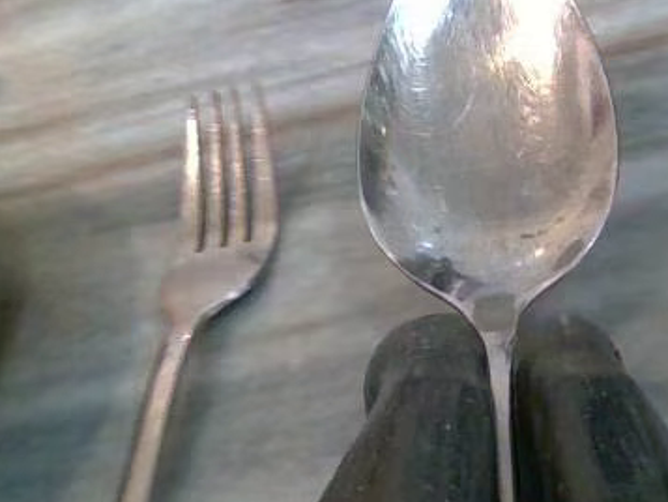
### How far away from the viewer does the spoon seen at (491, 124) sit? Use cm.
around 11.8 centimetres

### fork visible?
yes

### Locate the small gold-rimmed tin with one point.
not in frame

